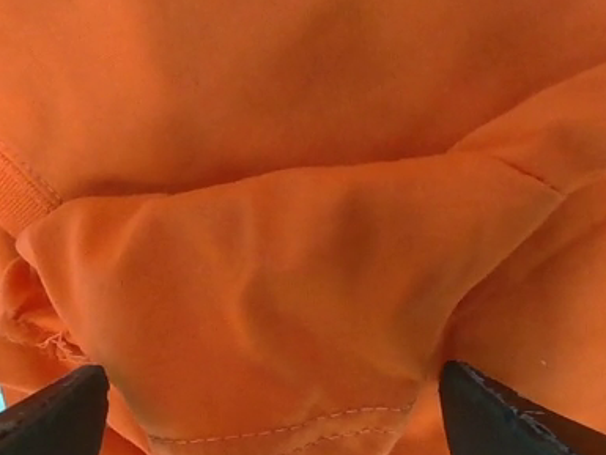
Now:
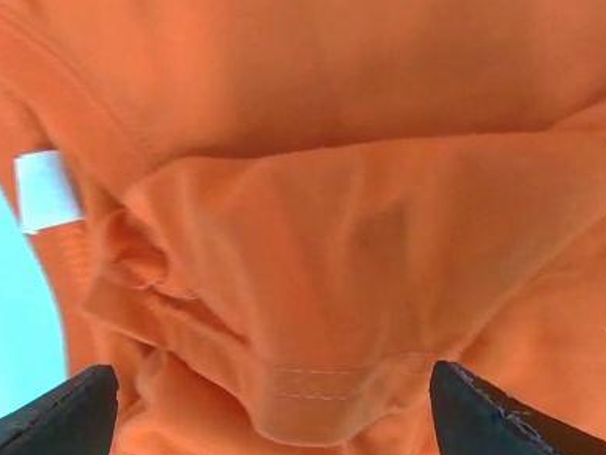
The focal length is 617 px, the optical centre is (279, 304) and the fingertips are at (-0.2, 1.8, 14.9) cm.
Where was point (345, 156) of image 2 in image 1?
[237, 192]
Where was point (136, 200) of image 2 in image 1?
[26, 251]
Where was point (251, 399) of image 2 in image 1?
out of view
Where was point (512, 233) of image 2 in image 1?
[420, 272]
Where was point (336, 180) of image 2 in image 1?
[229, 219]
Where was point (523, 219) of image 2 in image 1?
[429, 256]
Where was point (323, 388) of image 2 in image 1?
[243, 453]
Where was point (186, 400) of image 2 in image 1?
out of view
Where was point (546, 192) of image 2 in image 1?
[449, 225]
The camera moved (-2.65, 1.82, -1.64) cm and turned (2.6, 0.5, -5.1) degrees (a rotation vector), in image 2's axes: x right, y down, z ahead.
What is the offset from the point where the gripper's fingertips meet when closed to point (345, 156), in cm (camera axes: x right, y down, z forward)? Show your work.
Match in image 1: (237, 192)
Lens distortion: small
Corrected for the turn = (237, 192) rotated by (-2.6, -0.5, 5.1) degrees = (241, 217)
Shift in x = 241 - 345 = -104 px
Pixels from centre = 241 - 279 = -38 px
Depth = (focal length * move right - pixels from centre * move ahead) / shift = (617 * (-2.65) - (-38) * (-1.64)) / (-104) = (-1635.05 - 62.32) / (-104) = -1697.37 / (-104) = 16.3 cm
Right of the camera = (x - centre x) * depth / focal length = (345 - 279) * 16.3 / 617 = 1.7 cm
Down from the camera = (y - centre y) * depth / focal length = (156 - 304) * 16.3 / 617 = -3.9 cm
Offset = (right, down, depth) - fingertips = (1.7, -3.9, 16.3) - (-0.2, 1.8, 14.9) = (1.9, -5.7, 1.4) cm
Is that point where the fingertips would close? no
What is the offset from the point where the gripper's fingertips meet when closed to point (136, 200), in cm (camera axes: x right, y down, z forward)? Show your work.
Match in image 1: (26, 251)
Lens distortion: small
Corrected for the turn = (26, 251) rotated by (-2.6, -0.5, 5.1) degrees = (25, 256)
Shift in x = 25 - 136 = -111 px
Pixels from centre = 25 - 279 = -254 px
Depth = (focal length * move right - pixels from centre * move ahead) / shift = (617 * (-2.65) - (-254) * (-1.64)) / (-111) = (-1635.05 - 416.56) / (-111) = -2051.61 / (-111) = 18.5 cm
Right of the camera = (x - centre x) * depth / focal length = (136 - 279) * 18.5 / 617 = -4.3 cm
Down from the camera = (y - centre y) * depth / focal length = (200 - 304) * 18.5 / 617 = -3.1 cm
Offset = (right, down, depth) - fingertips = (-4.3, -3.1, 18.5) - (-0.2, 1.8, 14.9) = (-4.1, -4.9, 3.6) cm
Is that point where the fingertips would close? no
